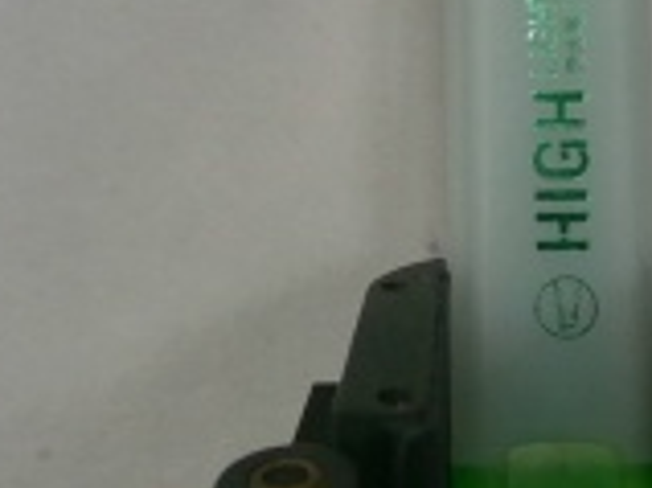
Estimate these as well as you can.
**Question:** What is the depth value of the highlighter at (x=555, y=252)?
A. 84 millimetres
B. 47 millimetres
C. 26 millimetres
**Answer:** A

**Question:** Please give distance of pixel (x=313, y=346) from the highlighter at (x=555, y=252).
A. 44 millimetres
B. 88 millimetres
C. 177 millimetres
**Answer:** A

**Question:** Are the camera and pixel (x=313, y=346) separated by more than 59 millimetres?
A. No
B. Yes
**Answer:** B

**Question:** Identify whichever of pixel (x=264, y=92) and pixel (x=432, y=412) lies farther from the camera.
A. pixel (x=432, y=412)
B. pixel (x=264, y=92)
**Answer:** B

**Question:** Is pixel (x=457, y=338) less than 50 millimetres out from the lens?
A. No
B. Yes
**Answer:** A

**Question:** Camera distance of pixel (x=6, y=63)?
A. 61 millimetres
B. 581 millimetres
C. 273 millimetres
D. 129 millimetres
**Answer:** D

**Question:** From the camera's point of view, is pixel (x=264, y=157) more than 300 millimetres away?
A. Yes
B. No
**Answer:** B

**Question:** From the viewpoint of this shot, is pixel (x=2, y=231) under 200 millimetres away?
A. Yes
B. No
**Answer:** A

